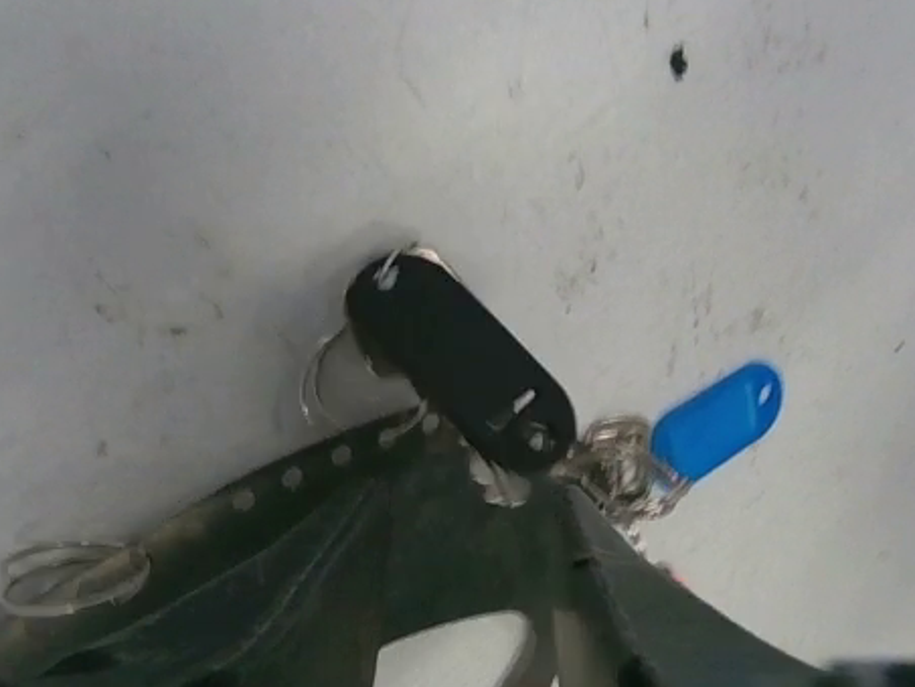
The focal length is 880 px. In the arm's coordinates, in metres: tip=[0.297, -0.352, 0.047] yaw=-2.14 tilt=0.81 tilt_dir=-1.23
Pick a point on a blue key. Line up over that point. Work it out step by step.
Blue key: pixel (713, 426)
Spot straight below the gripper: (387, 446)
Gap right in the picture ≈ 0.096 m
Gap up in the picture ≈ -0.012 m, after correcting for the viewing angle (in raw pixels, the point is above the landing spot)
Picture right, in the arm's axes = (cos(yaw), sin(yaw)) = (cos(-2.14), sin(-2.14)) = (-0.539, -0.842)
Picture up, in the arm's axes = (-sin(yaw), cos(yaw)) = (0.842, -0.539)
Move = gap right × picture right + gap up × picture up = 0.096 × (-0.539, -0.842) + (-0.012) × (0.842, -0.539) = (-0.062, -0.074) m
Target = tip + move = (0.297, -0.352) + (-0.062, -0.074) = (0.235, -0.426) m
Distance to move = √((-0.062)² + (-0.074)²) = 0.097 m
Already lined up (within 0.02 m)? 0.097 ≥ 0.02, so no
